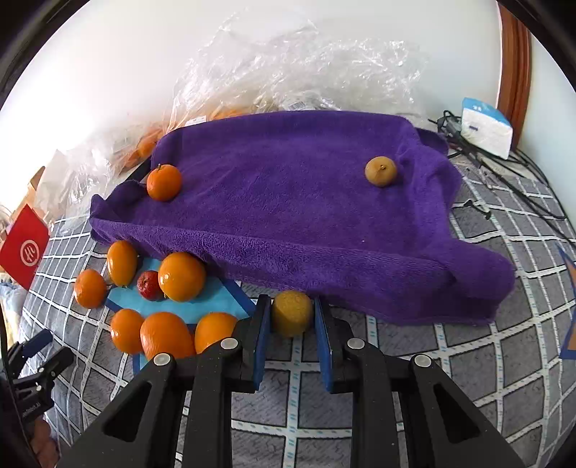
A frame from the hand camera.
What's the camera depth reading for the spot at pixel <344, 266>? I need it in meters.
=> 0.106
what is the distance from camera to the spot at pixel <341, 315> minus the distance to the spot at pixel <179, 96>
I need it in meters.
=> -0.179
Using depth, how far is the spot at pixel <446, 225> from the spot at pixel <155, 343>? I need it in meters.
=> 0.175
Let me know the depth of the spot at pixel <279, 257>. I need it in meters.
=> 0.114
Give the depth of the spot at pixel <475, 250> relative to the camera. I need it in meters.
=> 0.089
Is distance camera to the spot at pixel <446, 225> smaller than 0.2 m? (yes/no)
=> Yes.
